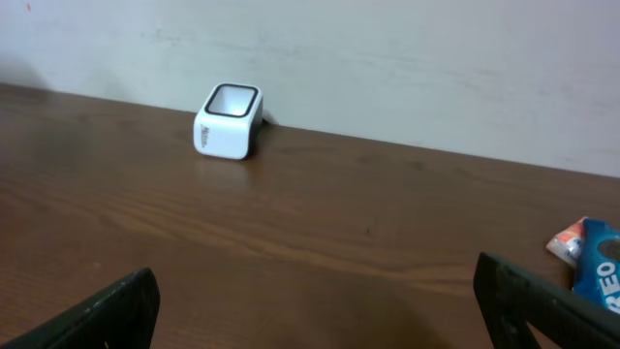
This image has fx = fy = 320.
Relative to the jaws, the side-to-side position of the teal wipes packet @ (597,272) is 27.8 centimeters right.
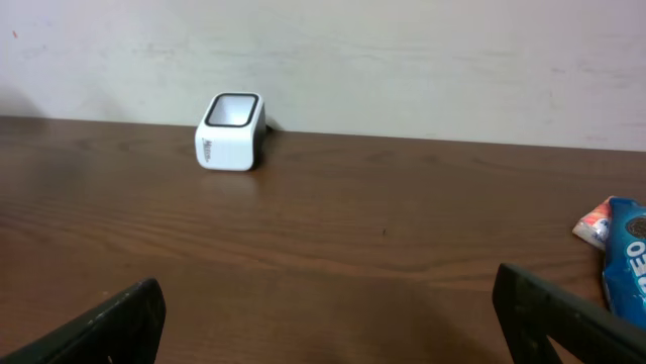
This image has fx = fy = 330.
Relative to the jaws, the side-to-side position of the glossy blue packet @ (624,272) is 27.0 centimeters right.
